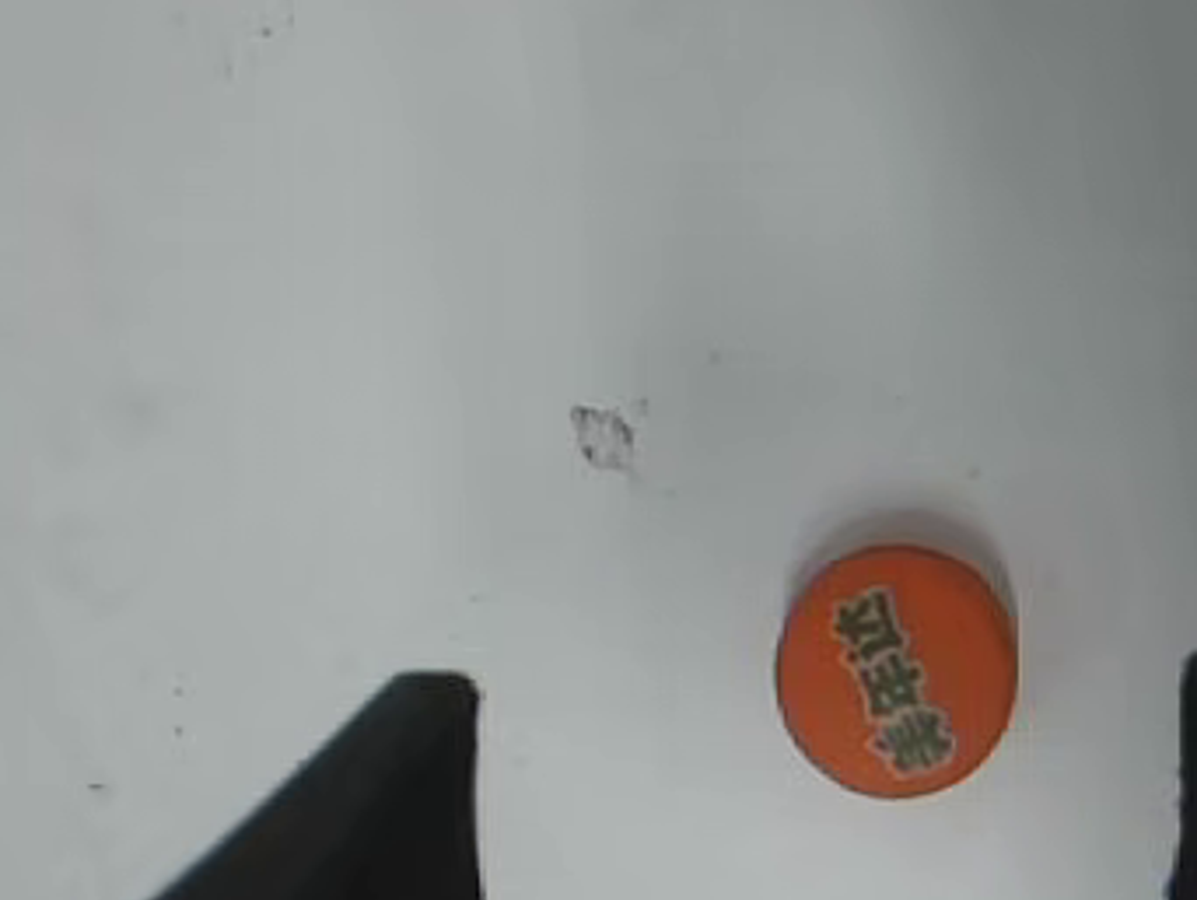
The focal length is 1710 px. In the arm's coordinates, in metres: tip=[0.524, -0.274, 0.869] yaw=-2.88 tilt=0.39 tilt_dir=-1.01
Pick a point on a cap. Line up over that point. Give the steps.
Cap: at (897, 670)
Spot straight below the gripper: (895, 632)
Gap right in the picture ≈ 0.000 m
Gap up in the picture ≈ -0.004 m
Picture right, in the arm's axes = (cos(yaw), sin(yaw)) = (cos(-2.88), sin(-2.88)) = (-0.966, -0.259)
Picture up, in the arm's axes = (-sin(yaw), cos(yaw)) = (0.259, -0.966)
Move = gap right × picture right + gap up × picture up = 0.000 × (-0.966, -0.259) + (-0.004) × (0.259, -0.966) = (-0.001, 0.004) m
Target = tip + move = (0.524, -0.274) + (-0.001, 0.004) = (0.523, -0.270) m
Distance to move = √((-0.001)² + 0.004²) = 0.004 m
Lined up to begin with (within 0.02 m)? 0.004 < 0.02, so yes
